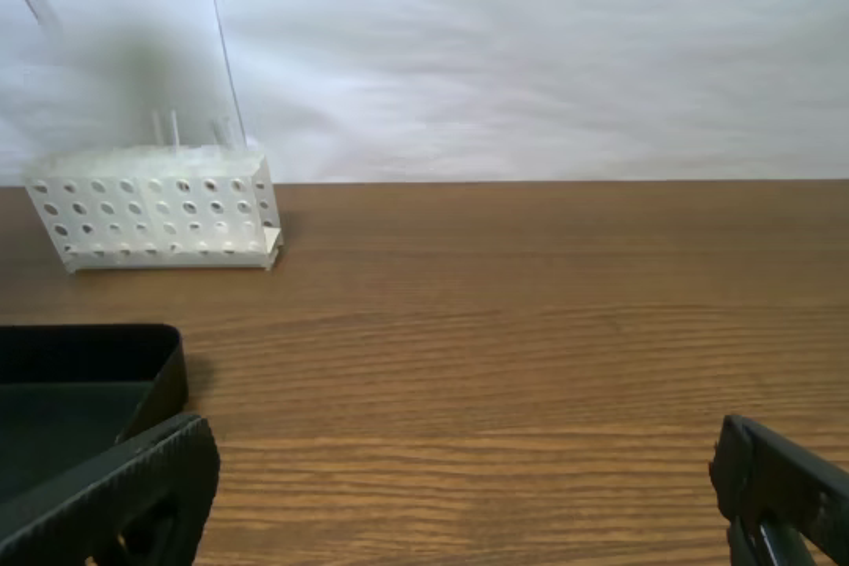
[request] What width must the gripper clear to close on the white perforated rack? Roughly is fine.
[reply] 0.10 m.
